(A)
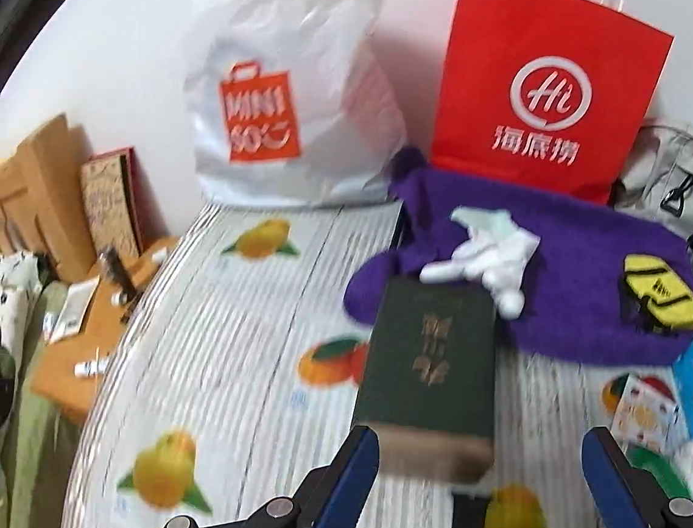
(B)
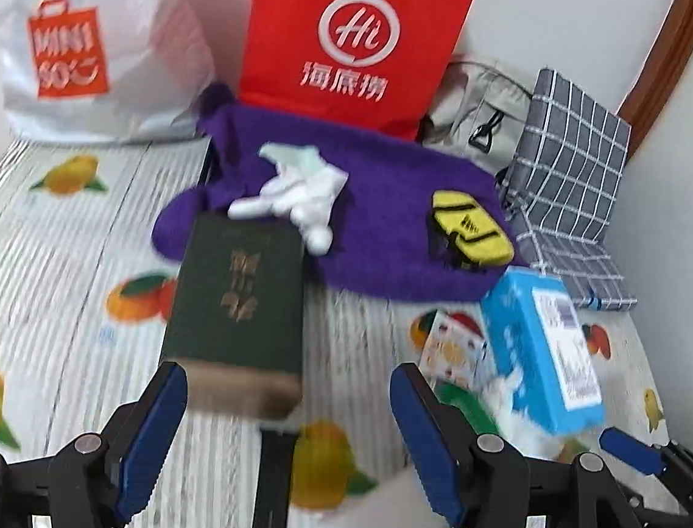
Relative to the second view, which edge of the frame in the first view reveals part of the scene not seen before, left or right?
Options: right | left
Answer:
left
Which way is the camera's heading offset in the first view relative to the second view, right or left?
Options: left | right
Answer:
left
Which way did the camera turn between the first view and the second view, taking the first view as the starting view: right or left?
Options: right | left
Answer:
right
